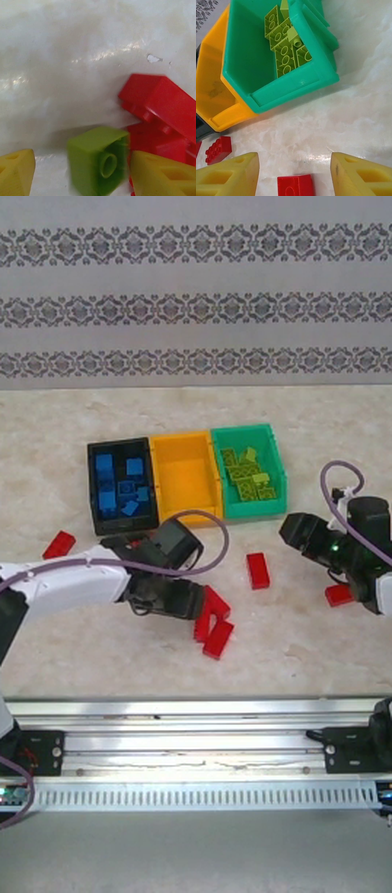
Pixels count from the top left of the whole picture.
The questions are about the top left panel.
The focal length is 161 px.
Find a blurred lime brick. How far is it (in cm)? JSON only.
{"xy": [96, 163], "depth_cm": 8.3}
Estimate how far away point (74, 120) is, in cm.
10.6
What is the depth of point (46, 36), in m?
0.093
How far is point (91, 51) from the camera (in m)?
0.100
